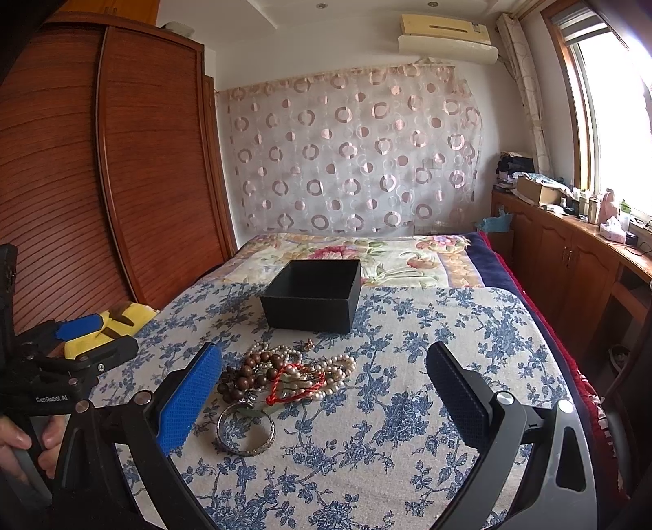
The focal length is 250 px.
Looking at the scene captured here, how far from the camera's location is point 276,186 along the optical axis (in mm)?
2178

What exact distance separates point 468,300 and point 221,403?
389 millimetres

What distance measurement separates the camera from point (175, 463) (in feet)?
0.543

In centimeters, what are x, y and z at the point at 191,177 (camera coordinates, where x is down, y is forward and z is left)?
(-51.2, 112.1, 70.7)

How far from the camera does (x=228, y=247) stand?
4.968ft

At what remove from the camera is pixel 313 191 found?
2140mm

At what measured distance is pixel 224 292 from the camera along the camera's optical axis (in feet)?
1.601

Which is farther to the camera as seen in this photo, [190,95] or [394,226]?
[394,226]

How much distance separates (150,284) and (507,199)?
236.7cm

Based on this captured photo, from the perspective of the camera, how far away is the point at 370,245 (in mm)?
1396

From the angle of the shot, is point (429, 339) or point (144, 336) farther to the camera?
point (144, 336)

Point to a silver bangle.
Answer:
(245, 432)

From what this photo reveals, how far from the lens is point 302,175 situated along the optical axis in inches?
82.28

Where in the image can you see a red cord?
(294, 385)

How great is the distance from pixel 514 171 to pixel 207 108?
2.255 meters

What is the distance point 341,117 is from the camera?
5.905 ft

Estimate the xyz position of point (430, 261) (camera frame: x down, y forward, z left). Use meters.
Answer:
(-0.068, 1.155, -0.515)

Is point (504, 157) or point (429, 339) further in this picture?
point (504, 157)

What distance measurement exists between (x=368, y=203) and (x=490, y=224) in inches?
41.11
